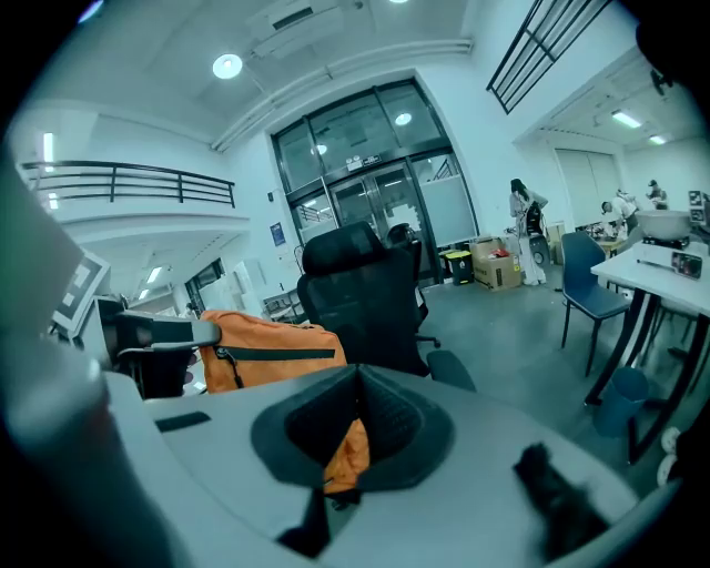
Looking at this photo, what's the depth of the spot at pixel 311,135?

2.95 metres.

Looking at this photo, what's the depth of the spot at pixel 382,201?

3.02 metres.

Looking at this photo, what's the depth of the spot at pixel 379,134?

2.76 metres.

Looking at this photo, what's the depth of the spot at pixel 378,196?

3.01 metres.

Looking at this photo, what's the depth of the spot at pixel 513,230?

1.96 metres.

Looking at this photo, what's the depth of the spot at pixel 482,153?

2.12 metres.

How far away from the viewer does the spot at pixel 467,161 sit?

2.23 metres.

